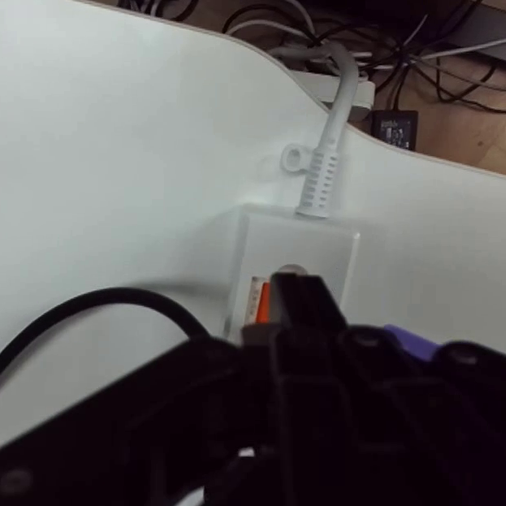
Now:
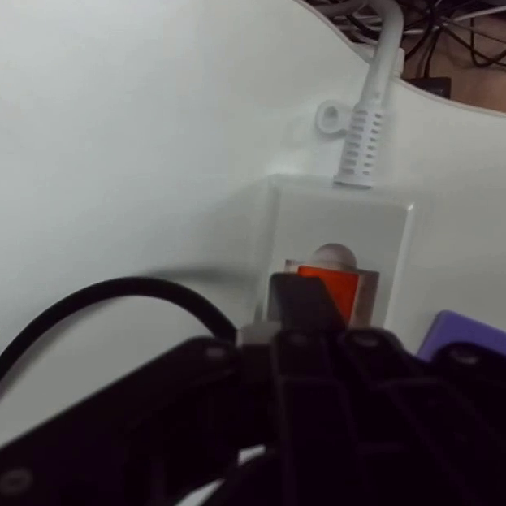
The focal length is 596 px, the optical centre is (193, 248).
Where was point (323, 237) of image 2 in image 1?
[285, 259]
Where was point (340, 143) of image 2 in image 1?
[302, 180]
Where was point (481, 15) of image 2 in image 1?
[446, 54]
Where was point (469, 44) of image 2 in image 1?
[434, 81]
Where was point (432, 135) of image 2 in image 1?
[378, 175]
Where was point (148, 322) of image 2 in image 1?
[131, 327]
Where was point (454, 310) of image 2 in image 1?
[396, 324]
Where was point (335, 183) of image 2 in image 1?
[296, 214]
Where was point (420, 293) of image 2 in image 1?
[366, 309]
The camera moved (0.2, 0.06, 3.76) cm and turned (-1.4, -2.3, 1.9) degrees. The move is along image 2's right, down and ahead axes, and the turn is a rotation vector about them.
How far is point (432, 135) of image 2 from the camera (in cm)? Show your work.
Same point in image 1: (378, 175)
Lens distortion: small
Corrected for the turn = (378, 175) rotated by (1.4, 2.3, -1.9) degrees = (402, 152)
Disparity in x = 402 - 432 = -30 px
Pixels from centre = 402 - 193 = 209 px
Depth = (focal length × move right - pixels from centre × move ahead) / disparity = (596 × 0.2 - 209 × 3.76) / (-30) = (119.2 - 785.84) / (-30) = -666.64 / (-30) = 22.2 cm
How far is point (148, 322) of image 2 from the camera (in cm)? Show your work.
Same point in image 1: (131, 327)
Lens distortion: small
Corrected for the turn = (131, 327) rotated by (1.4, 2.3, -1.9) degrees = (158, 314)
Disparity in x = 158 - 148 = 10 px
Pixels from centre = 158 - 193 = -35 px
Depth = (focal length × move right - pixels from centre × move ahead) / disparity = (596 × 0.2 - (-35) × 3.76) / 10 = (119.2 - (-131.6)) / 10 = 250.8 / 10 = 25.1 cm
